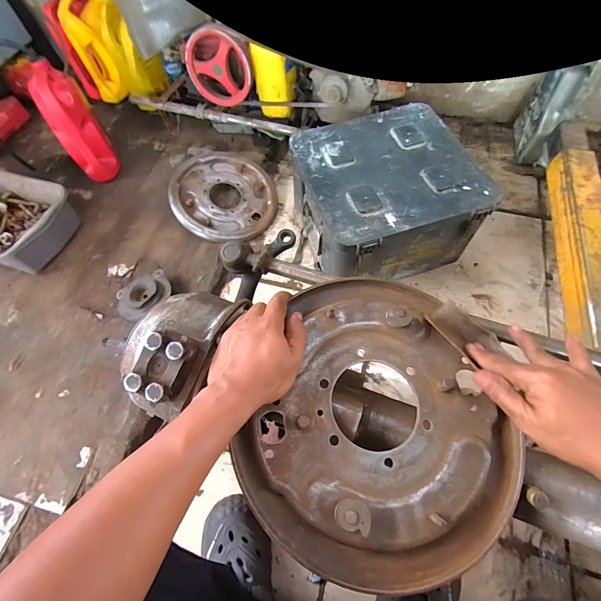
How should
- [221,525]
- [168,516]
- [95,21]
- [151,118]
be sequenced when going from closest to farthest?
[168,516]
[221,525]
[95,21]
[151,118]

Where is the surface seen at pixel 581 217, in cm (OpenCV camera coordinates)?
(59.9, -17.7, 67.2)

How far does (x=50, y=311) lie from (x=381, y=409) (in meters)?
0.834

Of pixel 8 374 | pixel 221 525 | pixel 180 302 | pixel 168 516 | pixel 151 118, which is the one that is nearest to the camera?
pixel 168 516

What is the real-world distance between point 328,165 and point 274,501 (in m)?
0.639

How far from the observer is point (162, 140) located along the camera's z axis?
3.335 feet

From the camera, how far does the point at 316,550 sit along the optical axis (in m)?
0.291

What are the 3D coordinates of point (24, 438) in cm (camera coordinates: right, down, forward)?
(-56.5, 28.3, 64.6)

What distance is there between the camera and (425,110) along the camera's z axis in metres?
0.748

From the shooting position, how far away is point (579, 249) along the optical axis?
0.649m

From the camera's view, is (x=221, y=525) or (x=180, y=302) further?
(x=221, y=525)

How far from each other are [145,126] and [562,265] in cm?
124.1

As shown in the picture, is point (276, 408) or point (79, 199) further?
point (79, 199)

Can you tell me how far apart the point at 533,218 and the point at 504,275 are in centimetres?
21.6

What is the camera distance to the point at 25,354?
0.724 meters

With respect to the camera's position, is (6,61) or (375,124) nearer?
(375,124)

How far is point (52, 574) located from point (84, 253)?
85.0 centimetres

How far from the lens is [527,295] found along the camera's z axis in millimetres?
773

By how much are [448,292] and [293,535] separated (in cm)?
67.6

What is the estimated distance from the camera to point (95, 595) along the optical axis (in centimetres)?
18.6

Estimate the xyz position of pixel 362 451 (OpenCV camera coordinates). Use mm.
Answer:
(63, 152, 319)

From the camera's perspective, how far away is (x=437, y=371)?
35.5cm

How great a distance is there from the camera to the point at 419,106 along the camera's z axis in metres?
0.764
